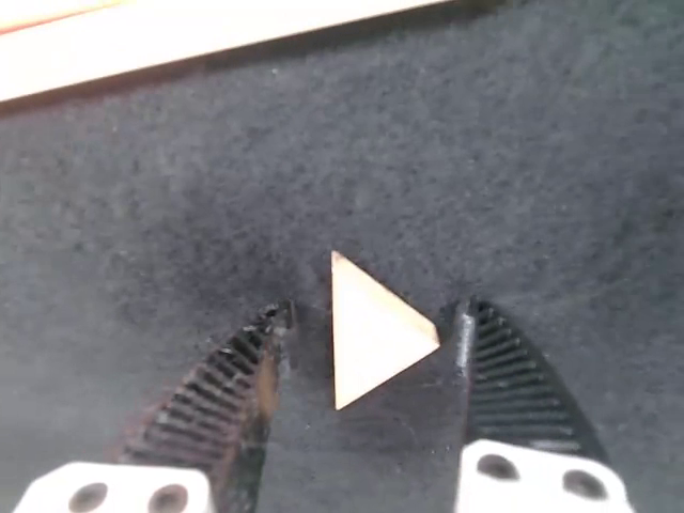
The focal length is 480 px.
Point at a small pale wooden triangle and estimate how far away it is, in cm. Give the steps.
Pixel: (381, 336)
Endpoints: (334, 330), (435, 327)
Size in pixels = √((435 − 334)² + (330 − 327)²) = 101 px
Actual size ≈ 2.5 cm
Distance = focal length × actual size ÷ size in pixels = 480 × 2.5 ÷ 101 = 11.9 cm
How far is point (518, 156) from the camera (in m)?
0.096
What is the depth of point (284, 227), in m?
0.109
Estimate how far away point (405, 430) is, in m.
0.137
